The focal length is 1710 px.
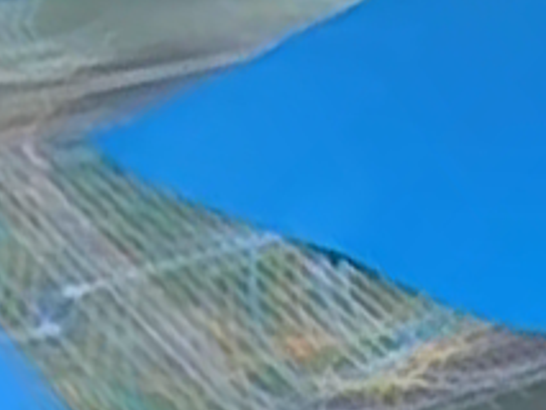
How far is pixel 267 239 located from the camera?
2.967ft

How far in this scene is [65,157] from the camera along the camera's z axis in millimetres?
961

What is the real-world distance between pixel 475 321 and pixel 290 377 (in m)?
0.11

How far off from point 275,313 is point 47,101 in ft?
0.79

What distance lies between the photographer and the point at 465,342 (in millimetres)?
847

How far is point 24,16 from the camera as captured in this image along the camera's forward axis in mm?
1093

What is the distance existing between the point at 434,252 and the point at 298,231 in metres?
0.07

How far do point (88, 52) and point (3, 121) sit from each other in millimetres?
100

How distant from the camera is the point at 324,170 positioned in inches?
38.07

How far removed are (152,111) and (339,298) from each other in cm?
20.8

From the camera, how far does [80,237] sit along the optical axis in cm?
89.9

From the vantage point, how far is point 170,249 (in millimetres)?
897

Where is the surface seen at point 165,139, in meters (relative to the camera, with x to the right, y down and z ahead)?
(-0.062, -0.037, 0.985)

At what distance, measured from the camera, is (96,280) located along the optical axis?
86.8cm

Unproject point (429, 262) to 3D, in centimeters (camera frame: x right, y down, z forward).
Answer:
(8.3, 3.1, 91.2)

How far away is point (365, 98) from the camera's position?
1031mm

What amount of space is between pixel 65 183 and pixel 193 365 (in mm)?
166

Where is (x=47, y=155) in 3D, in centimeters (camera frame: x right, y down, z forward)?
(-12.6, -2.8, 96.2)
